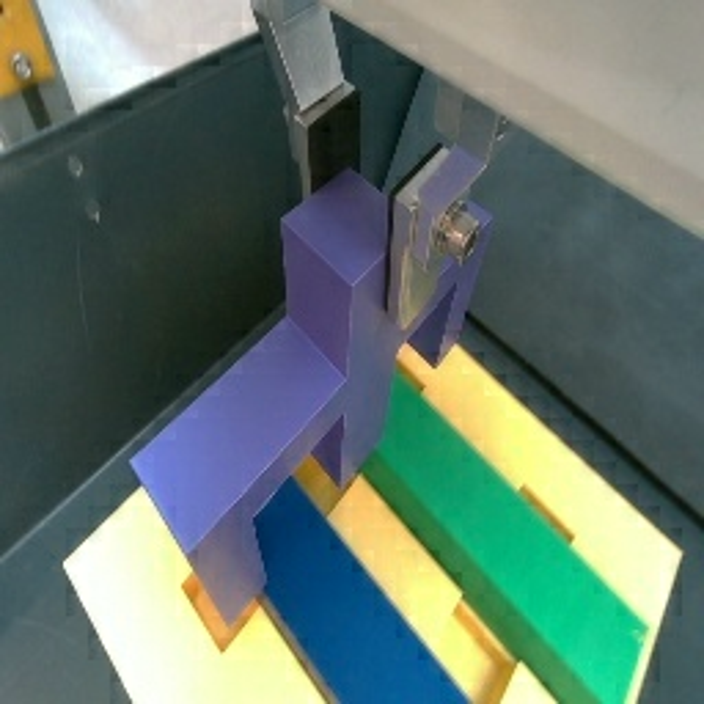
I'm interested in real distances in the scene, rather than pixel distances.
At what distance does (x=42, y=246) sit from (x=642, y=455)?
398mm

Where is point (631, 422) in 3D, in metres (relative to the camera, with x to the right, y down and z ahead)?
(0.211, 0.039, 0.312)

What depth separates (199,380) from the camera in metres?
0.322

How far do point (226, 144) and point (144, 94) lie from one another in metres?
0.055

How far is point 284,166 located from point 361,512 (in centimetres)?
19.8

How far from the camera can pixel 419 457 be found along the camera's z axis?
0.717 feet

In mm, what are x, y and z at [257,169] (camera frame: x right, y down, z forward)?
(-62, -97, 303)

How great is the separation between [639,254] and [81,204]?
1.197 ft

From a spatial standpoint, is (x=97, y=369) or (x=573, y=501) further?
(x=97, y=369)

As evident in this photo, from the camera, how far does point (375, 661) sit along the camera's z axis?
17.4 cm

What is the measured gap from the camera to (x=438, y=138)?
37.2cm

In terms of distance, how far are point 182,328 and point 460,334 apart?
0.727 ft

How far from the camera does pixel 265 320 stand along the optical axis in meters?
0.356

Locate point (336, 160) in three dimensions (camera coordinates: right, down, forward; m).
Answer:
(-0.003, -0.050, 0.149)

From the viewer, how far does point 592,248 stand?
321mm

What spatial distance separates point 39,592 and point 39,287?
5.27 inches

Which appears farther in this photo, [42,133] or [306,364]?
[42,133]

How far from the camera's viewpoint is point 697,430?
29.4cm

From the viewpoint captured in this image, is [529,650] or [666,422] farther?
[666,422]

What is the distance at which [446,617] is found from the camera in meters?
0.209

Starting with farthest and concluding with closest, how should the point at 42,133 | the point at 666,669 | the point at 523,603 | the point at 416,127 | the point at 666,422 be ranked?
the point at 416,127, the point at 666,422, the point at 666,669, the point at 42,133, the point at 523,603

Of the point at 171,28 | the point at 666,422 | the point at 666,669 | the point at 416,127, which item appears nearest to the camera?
the point at 666,669

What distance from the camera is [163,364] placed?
299mm
